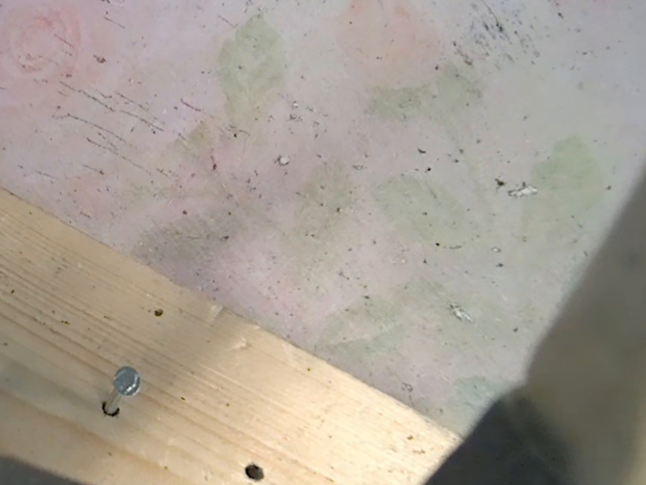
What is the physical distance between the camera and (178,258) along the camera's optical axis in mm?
253

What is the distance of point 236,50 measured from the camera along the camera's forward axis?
29.4 cm

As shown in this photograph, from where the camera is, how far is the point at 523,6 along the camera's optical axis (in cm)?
35.1

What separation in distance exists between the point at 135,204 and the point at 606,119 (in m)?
0.207

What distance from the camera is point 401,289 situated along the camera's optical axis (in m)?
0.282

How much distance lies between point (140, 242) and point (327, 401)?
0.307 ft

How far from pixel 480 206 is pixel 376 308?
63mm

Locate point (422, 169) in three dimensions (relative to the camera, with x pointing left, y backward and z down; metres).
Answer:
(-0.036, -0.304, -0.026)

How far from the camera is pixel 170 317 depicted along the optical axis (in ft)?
0.670

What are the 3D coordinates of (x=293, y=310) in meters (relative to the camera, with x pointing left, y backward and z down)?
(0.012, -0.263, 0.026)

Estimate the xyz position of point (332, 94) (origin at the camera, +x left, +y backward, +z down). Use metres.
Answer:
(0.000, -0.303, -0.058)

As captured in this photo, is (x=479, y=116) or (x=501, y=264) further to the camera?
(x=479, y=116)

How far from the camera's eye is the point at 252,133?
0.283m

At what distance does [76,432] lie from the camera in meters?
0.180

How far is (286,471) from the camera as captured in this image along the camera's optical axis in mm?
200

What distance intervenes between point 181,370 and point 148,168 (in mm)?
95

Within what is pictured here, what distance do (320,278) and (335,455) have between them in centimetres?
8.0

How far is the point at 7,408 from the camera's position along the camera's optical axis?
175mm

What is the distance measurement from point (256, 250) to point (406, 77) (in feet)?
0.336
